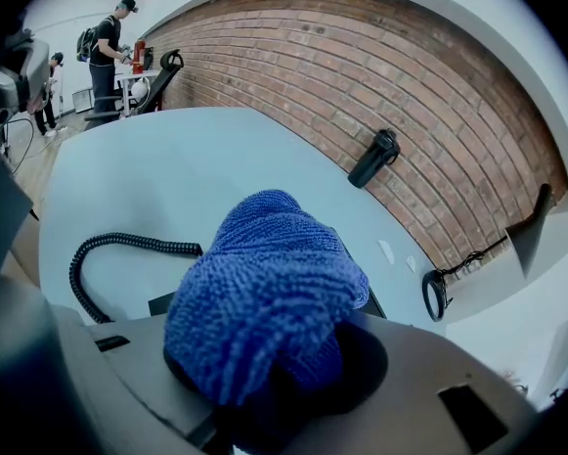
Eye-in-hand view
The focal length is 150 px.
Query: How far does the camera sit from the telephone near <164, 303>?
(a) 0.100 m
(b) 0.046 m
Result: a
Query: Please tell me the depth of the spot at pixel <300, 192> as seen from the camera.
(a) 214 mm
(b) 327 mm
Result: b
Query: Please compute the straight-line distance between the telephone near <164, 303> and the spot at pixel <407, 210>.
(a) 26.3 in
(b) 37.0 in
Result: a
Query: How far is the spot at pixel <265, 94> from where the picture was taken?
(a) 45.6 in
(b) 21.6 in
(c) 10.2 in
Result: b
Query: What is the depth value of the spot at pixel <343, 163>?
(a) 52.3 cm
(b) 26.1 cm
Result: a
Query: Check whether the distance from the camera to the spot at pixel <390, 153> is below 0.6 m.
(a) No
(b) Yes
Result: b
